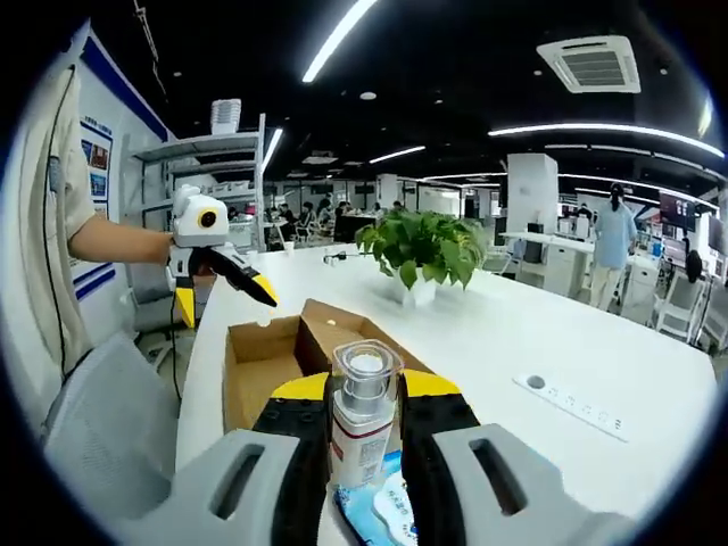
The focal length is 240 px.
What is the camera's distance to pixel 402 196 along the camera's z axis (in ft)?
18.743

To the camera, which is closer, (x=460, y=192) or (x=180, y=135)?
(x=180, y=135)

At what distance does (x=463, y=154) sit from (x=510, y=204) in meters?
1.670

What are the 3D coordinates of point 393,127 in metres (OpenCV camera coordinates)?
(0.530, -2.691, 4.010)

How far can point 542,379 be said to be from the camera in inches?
13.21

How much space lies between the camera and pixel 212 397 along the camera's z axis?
31.4 cm

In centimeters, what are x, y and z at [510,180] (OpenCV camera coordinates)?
(334.0, -203.9, 453.9)

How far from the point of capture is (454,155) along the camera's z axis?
16.942ft

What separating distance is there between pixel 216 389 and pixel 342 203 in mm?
5891

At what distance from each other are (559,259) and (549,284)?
0.340 m

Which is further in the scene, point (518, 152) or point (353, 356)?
point (518, 152)

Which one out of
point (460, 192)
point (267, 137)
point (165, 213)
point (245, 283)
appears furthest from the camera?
point (460, 192)

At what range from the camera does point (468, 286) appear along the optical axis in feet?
2.881

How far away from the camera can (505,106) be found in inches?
97.35

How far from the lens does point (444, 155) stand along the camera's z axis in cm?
522.1

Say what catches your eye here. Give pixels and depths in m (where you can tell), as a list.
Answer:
- bottle (365, 423): 0.089 m
- socket strip (575, 406)
- grey chair (108, 421)
- potted plant (421, 248): 0.629 m
- box (273, 355): 0.447 m
- table (546, 330): 0.499 m

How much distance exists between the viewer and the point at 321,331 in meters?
0.429

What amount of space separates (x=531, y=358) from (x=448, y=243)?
0.352m
